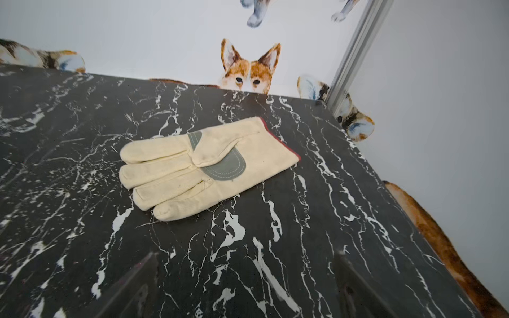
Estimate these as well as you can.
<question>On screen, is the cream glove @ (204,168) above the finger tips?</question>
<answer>Yes.</answer>
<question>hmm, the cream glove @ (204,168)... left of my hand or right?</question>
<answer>Confirmed: left.</answer>
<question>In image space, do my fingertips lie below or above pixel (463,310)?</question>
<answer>The fingertips appear above pixel (463,310) in the picture.</answer>
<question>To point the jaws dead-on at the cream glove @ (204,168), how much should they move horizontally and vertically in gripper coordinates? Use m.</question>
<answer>It's 0.063 m left and 0.033 m down in the gripper's frame.</answer>
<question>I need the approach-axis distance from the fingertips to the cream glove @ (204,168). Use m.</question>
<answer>Approximately 0.158 m.</answer>
